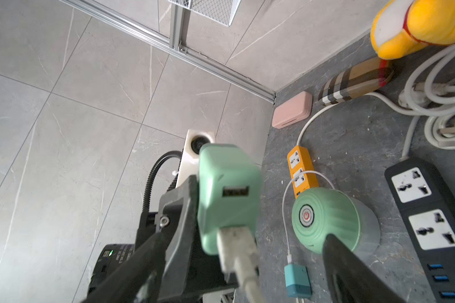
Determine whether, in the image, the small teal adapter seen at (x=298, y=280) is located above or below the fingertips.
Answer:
Below.
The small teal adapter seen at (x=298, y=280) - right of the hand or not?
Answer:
Yes.
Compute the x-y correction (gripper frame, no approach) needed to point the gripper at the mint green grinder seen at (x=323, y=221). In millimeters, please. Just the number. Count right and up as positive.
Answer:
98, -118
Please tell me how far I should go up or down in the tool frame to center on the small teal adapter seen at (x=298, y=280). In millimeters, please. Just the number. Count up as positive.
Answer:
-301
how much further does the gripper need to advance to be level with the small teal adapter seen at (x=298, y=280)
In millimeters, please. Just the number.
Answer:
142
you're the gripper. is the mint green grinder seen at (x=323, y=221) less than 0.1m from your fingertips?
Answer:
No.
